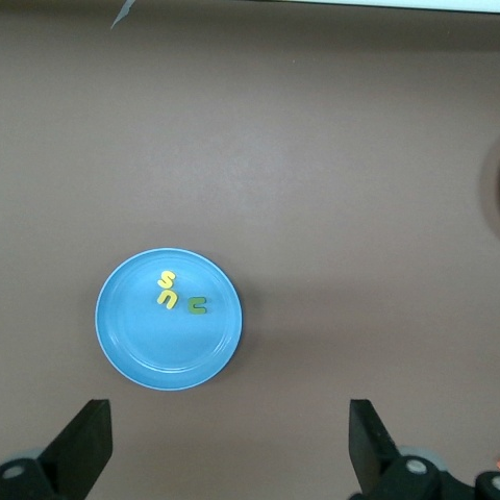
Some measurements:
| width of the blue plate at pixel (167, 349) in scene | 19.8 centimeters. |
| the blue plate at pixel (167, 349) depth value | 56.9 centimeters. |
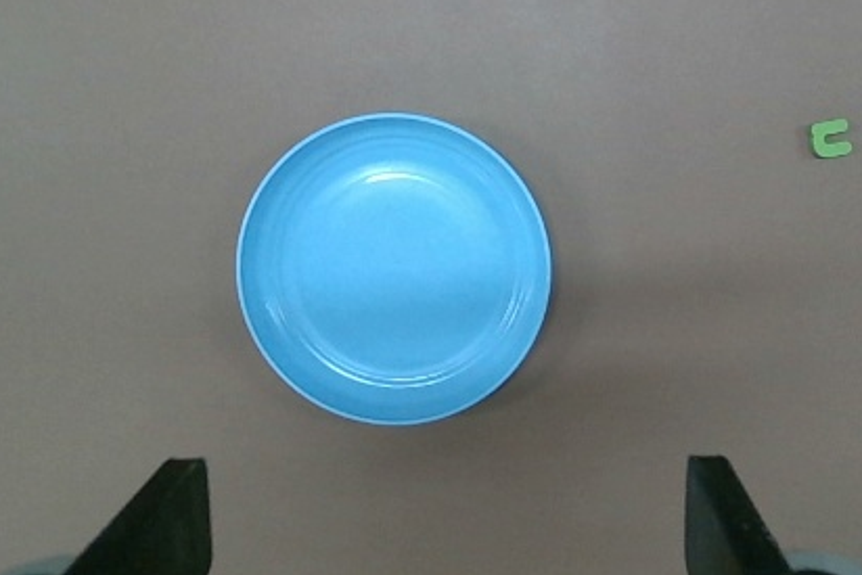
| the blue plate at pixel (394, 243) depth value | 52.5 centimeters. |
